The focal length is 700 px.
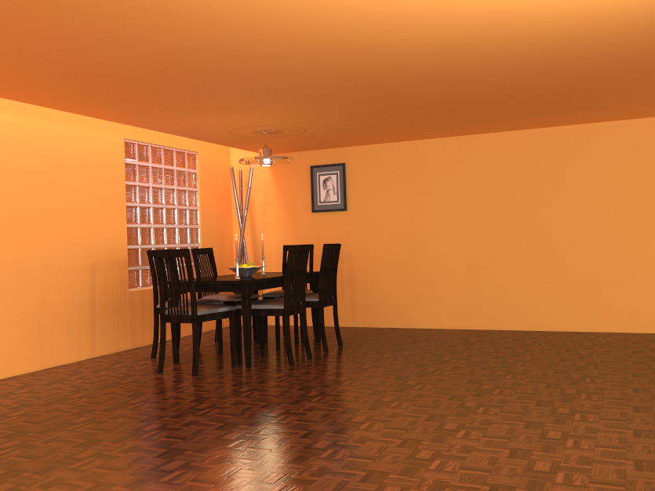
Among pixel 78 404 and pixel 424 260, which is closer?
pixel 78 404

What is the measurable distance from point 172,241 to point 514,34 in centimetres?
388

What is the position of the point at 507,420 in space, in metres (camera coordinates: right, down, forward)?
(0.78, 0.77, 3.09)

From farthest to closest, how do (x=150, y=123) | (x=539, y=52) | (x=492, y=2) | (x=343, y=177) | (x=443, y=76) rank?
(x=343, y=177) > (x=150, y=123) > (x=443, y=76) > (x=539, y=52) > (x=492, y=2)

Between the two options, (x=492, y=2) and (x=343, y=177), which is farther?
(x=343, y=177)

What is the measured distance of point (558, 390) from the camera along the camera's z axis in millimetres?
3672

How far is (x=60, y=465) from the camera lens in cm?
260

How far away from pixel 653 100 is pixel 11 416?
4.51m

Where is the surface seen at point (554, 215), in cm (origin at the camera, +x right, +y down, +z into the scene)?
(191, -25, 591)

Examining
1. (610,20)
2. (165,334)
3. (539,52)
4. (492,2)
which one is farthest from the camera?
(165,334)

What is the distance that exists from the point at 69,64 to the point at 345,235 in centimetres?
371

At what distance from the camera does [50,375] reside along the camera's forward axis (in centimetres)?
451

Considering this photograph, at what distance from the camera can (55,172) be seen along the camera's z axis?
16.1 feet

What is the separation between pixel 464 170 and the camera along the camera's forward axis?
620cm

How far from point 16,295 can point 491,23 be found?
11.3 feet

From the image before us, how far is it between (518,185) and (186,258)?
3085mm

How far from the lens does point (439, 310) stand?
20.7 feet

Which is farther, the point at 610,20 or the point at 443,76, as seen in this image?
the point at 443,76

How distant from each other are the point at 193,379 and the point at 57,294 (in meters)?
1.36

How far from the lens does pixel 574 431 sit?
9.49ft

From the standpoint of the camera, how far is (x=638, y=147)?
223 inches

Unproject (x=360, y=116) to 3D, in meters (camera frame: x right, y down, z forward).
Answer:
(0.24, -0.94, 5.04)

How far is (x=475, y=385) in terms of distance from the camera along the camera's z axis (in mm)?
3843
